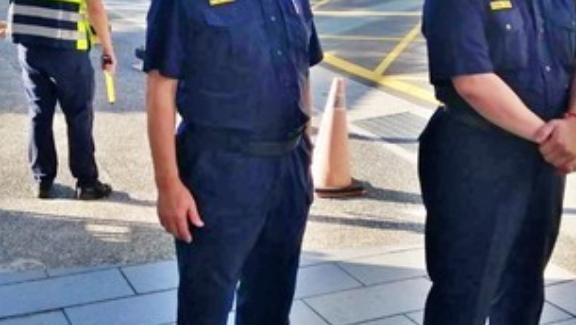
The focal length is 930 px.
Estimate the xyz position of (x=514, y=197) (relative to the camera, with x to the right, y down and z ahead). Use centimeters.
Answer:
(73, 11, 301)

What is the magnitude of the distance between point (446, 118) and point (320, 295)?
1648 millimetres

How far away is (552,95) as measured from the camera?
3.03 metres

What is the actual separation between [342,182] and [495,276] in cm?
291

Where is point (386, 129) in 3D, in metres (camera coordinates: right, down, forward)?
(0.81, -0.27, 7.72)

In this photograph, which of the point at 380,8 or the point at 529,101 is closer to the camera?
the point at 529,101

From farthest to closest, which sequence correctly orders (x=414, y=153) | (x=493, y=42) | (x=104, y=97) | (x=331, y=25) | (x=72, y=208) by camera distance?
(x=331, y=25), (x=104, y=97), (x=414, y=153), (x=72, y=208), (x=493, y=42)

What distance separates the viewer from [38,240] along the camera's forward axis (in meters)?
5.14

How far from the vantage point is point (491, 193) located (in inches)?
118

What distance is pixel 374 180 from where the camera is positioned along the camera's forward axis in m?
6.33

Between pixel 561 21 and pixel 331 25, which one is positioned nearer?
pixel 561 21

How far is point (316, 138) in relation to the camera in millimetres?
6805

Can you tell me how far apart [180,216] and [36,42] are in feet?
9.55

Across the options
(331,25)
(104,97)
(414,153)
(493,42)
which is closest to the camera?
(493,42)

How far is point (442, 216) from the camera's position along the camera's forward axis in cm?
310

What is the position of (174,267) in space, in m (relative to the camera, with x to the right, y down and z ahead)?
(-0.58, 0.53, 4.80)

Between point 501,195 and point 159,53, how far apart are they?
1.18 meters

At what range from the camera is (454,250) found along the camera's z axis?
3.07 meters

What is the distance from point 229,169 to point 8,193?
10.7 feet

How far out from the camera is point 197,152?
3079mm

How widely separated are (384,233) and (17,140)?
3129 millimetres

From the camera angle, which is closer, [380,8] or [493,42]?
[493,42]

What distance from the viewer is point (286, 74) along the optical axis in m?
3.12
